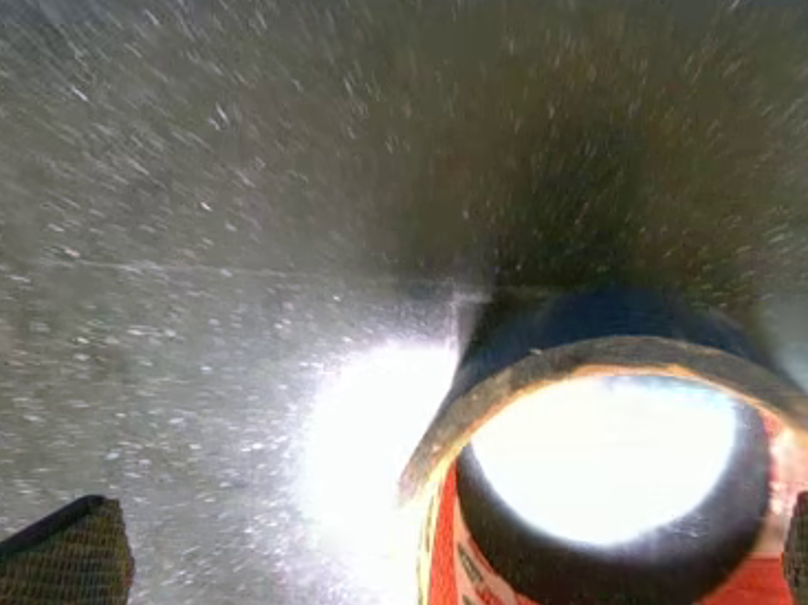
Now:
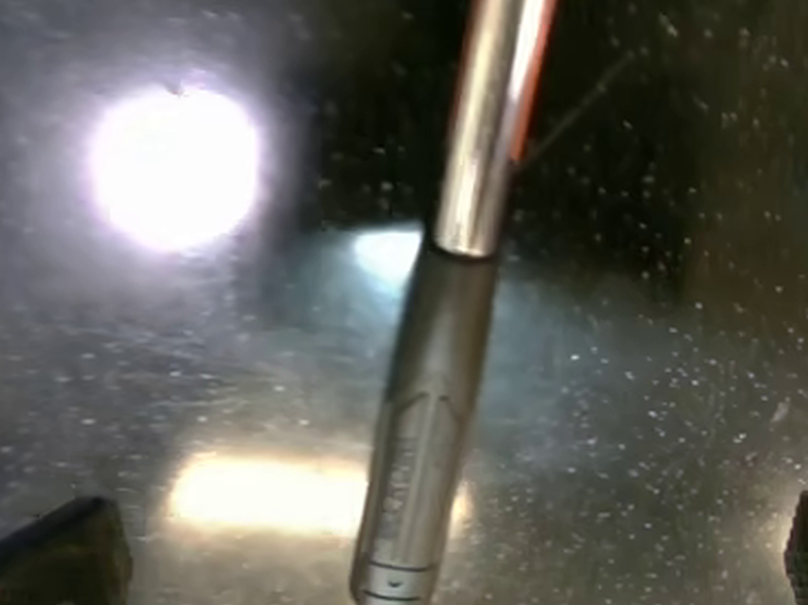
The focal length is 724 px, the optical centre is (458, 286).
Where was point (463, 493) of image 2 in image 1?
out of view
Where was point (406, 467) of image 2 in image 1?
out of view
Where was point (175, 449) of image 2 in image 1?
out of view
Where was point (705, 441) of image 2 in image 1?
out of view
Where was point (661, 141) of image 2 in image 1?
out of view
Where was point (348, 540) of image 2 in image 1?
out of view
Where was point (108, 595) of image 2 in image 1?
on the gripper
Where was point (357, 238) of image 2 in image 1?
out of view
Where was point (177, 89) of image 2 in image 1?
out of view
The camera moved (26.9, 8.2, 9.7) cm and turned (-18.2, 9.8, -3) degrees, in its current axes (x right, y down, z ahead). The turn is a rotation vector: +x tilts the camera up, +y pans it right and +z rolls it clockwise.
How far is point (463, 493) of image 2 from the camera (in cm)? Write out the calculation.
In image 1: out of view, so can't triangulate
Depth by eye ≈ 13.9 cm
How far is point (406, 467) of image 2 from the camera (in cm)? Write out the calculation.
In image 1: out of view, so can't triangulate
Depth by eye ≈ 12.5 cm
